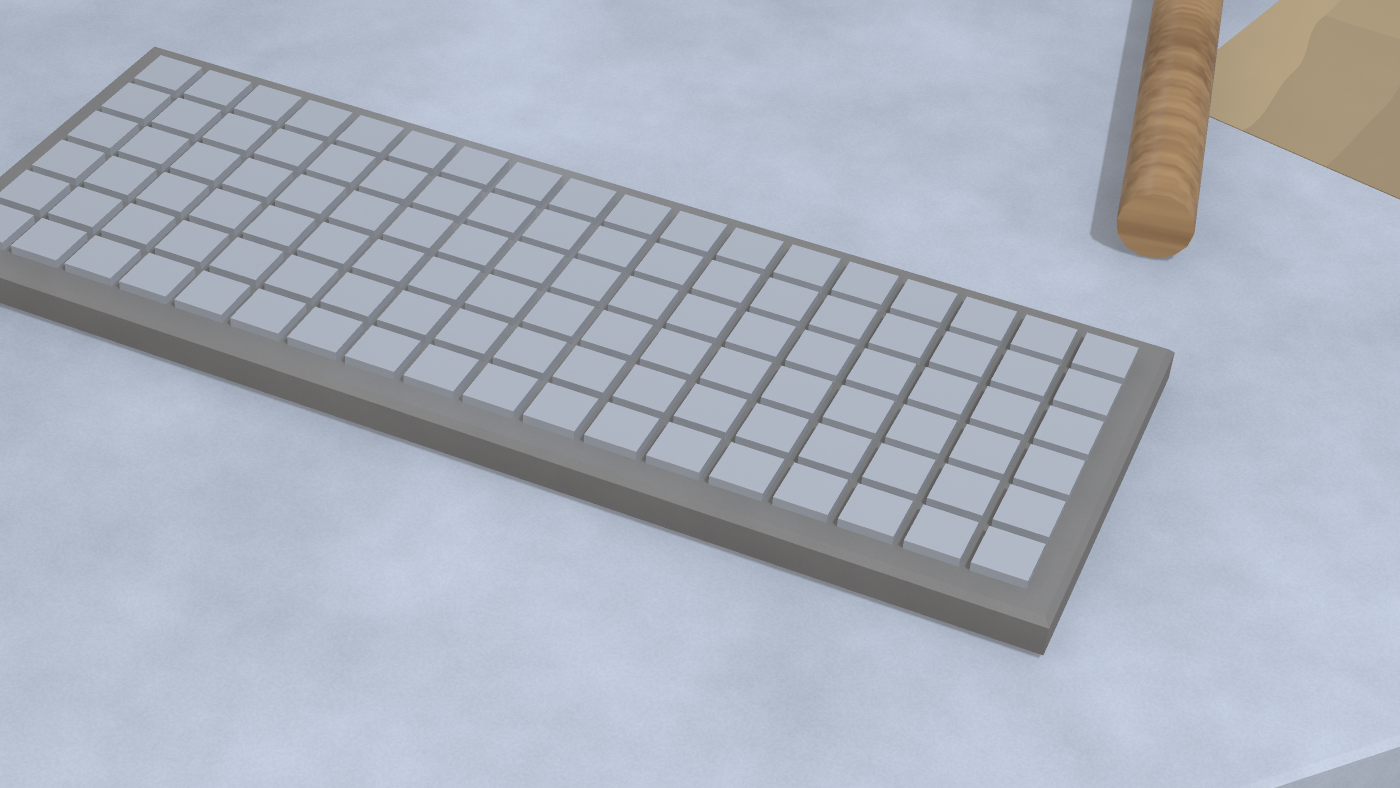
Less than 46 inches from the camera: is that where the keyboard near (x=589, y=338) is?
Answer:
yep
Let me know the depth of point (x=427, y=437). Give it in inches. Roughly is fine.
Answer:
27
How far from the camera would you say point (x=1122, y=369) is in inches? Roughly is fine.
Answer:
28
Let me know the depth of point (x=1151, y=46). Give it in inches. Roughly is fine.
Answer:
34
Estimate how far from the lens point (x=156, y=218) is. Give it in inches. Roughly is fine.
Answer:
30
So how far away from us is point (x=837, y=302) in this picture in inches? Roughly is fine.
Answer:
29
